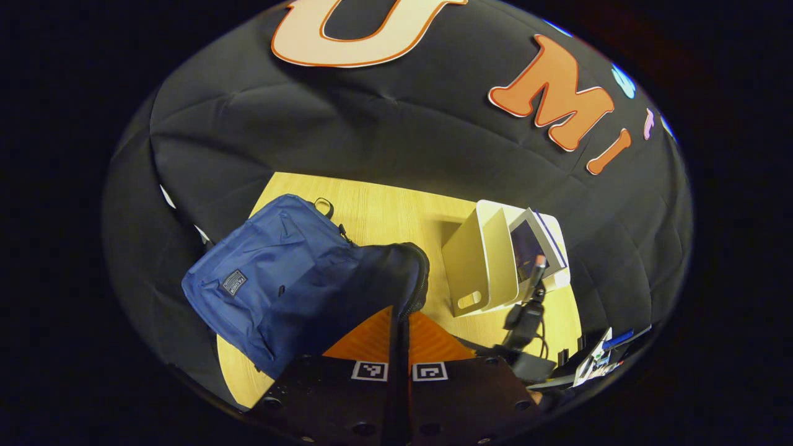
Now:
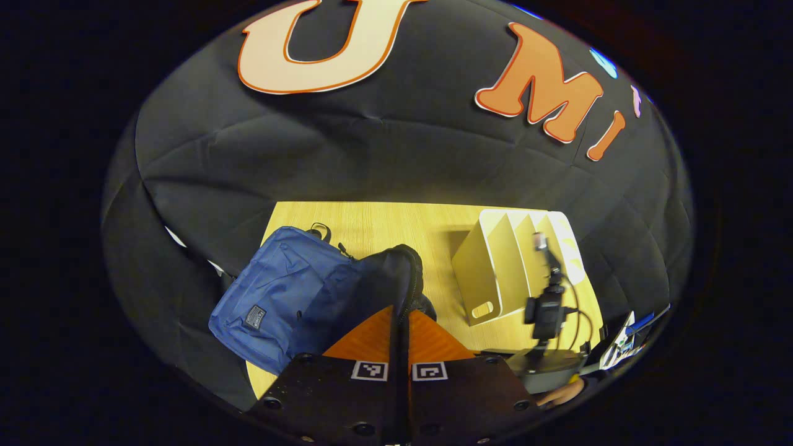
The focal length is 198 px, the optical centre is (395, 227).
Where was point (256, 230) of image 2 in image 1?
[248, 198]
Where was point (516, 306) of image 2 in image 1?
[503, 301]
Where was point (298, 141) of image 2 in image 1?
[311, 112]
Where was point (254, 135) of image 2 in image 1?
[269, 101]
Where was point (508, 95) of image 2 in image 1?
[520, 96]
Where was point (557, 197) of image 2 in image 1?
[552, 205]
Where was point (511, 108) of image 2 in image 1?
[521, 108]
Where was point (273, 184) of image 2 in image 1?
[276, 153]
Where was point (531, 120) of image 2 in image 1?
[538, 123]
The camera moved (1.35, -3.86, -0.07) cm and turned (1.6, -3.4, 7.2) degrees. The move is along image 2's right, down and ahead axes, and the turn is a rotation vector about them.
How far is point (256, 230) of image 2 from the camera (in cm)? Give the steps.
Match in image 1: (248, 198)
Lens distortion: too large to triangulate
Depth by eye ≈ 55.7 cm
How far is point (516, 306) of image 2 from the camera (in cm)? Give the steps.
Match in image 1: (503, 301)
Lens distortion: too large to triangulate
Depth by eye ≈ 35.8 cm
